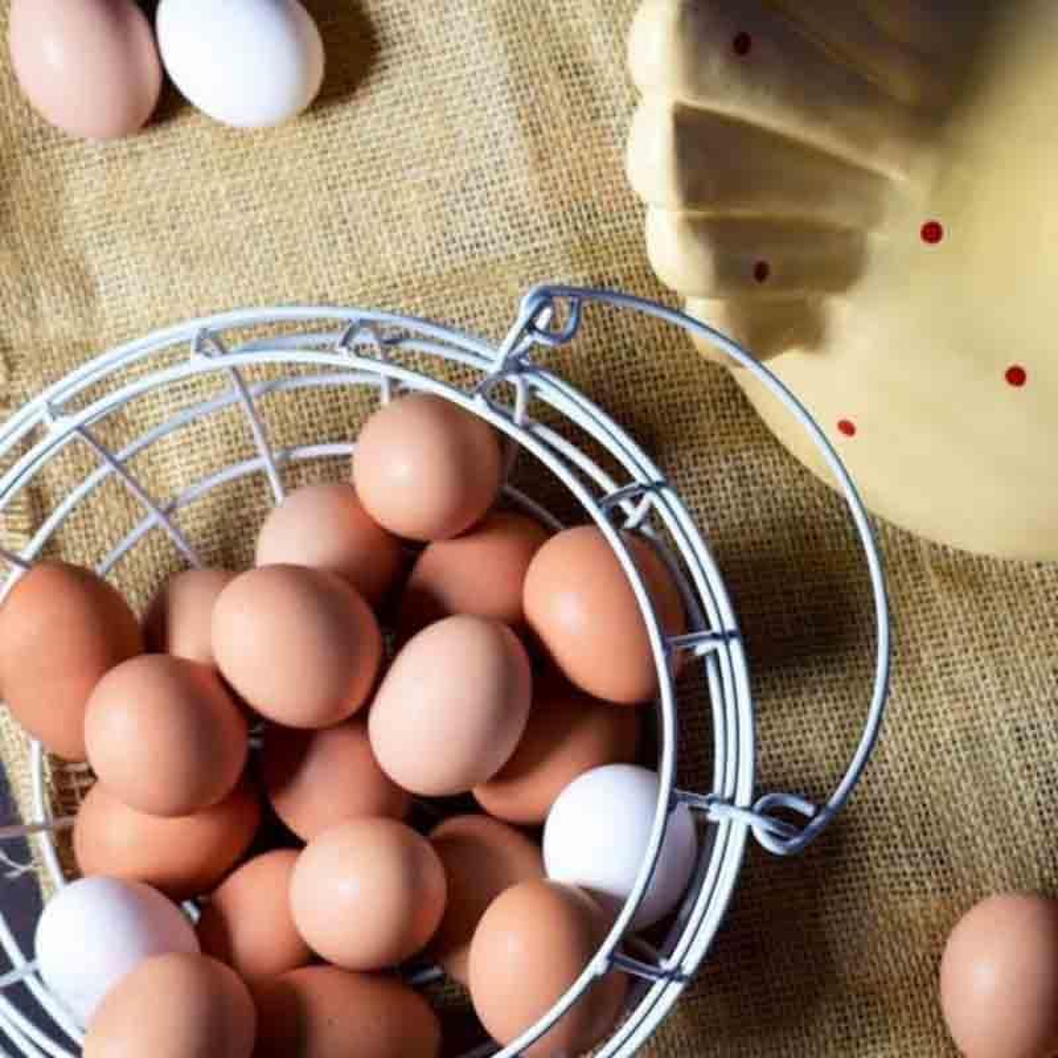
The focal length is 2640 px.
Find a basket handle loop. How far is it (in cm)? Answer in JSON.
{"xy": [767, 804], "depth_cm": 79.0}
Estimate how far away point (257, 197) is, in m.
0.929
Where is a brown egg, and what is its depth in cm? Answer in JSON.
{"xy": [165, 841], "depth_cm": 82.4}
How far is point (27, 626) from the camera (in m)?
0.814
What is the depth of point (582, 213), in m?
0.920
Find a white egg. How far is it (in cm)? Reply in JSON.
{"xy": [105, 938], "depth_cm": 80.1}
